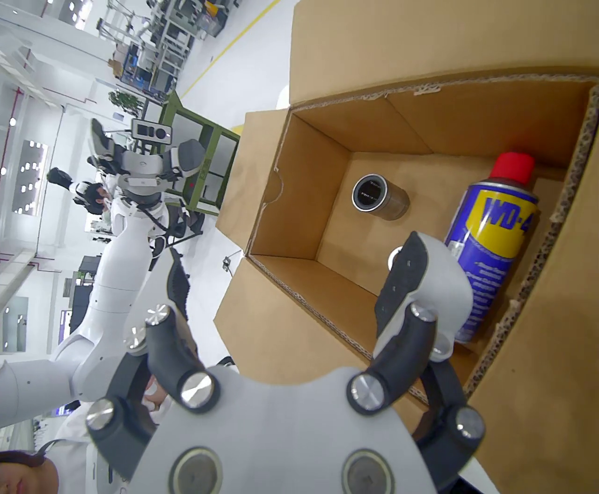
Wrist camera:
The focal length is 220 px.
### Which lies at a shorter distance from the camera: the spray can or the cylinder?
A: the spray can
B: the cylinder
A: the spray can

### How wide is the cylinder where the fingers would close on it?
A: 7.4 centimetres
B: 4.7 centimetres
B: 4.7 centimetres

